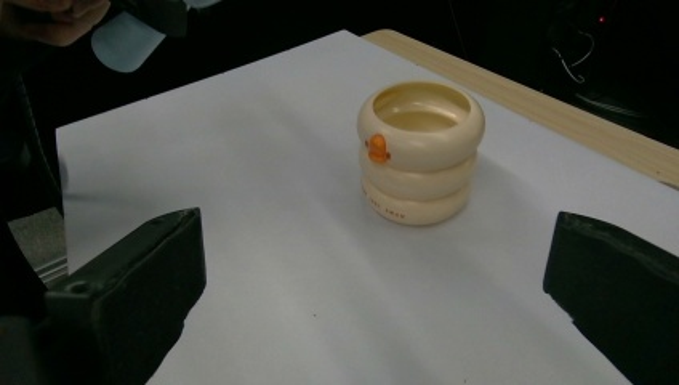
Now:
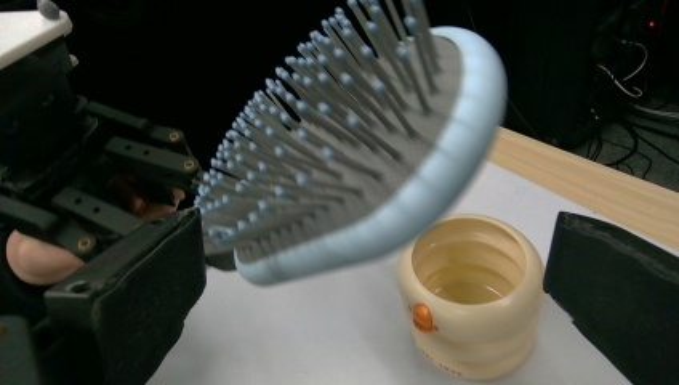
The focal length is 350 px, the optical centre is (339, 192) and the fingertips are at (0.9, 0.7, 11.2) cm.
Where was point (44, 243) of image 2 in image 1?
out of view
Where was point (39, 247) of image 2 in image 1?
out of view
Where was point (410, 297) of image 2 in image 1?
[368, 131]
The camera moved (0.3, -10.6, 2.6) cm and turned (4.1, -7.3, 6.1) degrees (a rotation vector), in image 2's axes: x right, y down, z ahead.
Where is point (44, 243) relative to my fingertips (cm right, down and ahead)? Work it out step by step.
In image 1: out of view, so can't triangulate
Depth ≈ 15.6 cm
Right of the camera ≈ -13.3 cm
Down from the camera ≈ 2.3 cm
From the fingertips = (right, down, depth) - fingertips = (-13.3, 2.3, 15.6) - (0.9, 0.7, 11.2) = (-14.2, 1.6, 4.4) cm
Between the fingers? no
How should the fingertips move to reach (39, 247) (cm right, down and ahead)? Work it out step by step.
In image 1: out of view, so can't triangulate
Depth ≈ 15.6 cm
Right of the camera = (x - centre x) × depth / focal length = (39 - 339) × 15.6 / 350 = -13.4 cm
Down from the camera = (y - centre y) × depth / focal length = (247 - 192) × 15.6 / 350 = 2.5 cm
From the fingertips = (right, down, depth) - fingertips = (-13.4, 2.5, 15.6) - (0.9, 0.7, 11.2) = (-14.3, 1.8, 4.4) cm
Between the fingers? no
